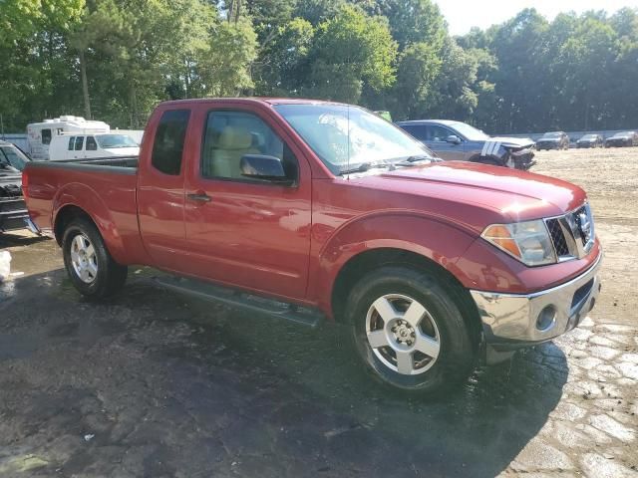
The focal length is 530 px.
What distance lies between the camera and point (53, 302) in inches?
213

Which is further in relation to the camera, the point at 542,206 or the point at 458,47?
the point at 458,47

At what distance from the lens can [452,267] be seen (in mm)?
2973

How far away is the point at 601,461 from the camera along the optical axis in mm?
2723

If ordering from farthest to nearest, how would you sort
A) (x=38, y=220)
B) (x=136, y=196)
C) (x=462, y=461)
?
1. (x=38, y=220)
2. (x=136, y=196)
3. (x=462, y=461)

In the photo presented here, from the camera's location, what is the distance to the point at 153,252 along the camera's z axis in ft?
15.3

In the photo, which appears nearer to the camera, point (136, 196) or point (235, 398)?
point (235, 398)

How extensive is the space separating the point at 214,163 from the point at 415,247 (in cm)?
184

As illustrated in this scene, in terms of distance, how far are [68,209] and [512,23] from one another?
84.1 metres

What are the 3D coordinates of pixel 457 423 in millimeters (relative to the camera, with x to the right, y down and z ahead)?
(809, 1083, 3084)

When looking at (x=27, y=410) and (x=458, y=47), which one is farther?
(x=458, y=47)

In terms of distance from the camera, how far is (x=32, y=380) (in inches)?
146

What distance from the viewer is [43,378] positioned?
374cm

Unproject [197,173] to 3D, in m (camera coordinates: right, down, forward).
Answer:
(-0.96, -0.51, 4.15)

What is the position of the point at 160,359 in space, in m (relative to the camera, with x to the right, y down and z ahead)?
(-1.20, 0.92, 3.98)

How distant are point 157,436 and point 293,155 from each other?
1.96 meters

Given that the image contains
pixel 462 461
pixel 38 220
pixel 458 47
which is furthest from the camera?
pixel 458 47

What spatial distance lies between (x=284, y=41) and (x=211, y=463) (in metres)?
50.3

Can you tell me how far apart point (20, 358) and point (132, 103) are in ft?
104

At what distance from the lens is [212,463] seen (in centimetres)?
276

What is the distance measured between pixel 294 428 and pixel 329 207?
138 cm

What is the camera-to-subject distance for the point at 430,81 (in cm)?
5797

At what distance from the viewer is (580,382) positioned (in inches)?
139
